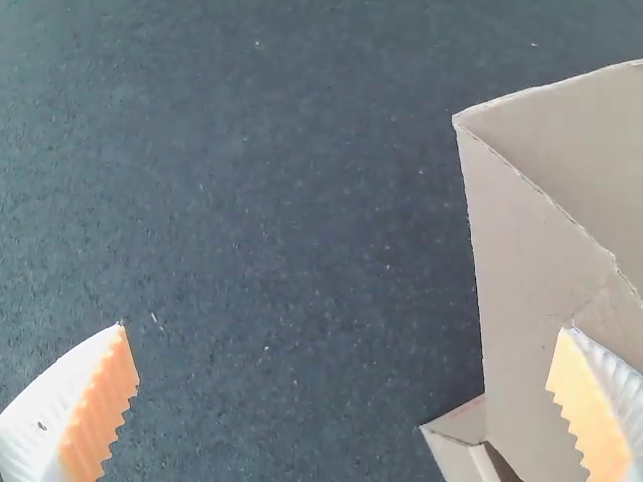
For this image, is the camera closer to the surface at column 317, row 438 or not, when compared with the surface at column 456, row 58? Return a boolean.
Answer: True
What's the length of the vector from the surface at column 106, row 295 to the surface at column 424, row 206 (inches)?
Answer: 7.1
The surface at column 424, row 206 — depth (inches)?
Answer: 11.9
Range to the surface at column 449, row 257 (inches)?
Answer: 11.7
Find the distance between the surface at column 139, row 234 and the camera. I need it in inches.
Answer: 11.1
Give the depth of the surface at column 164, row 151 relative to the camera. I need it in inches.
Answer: 11.6
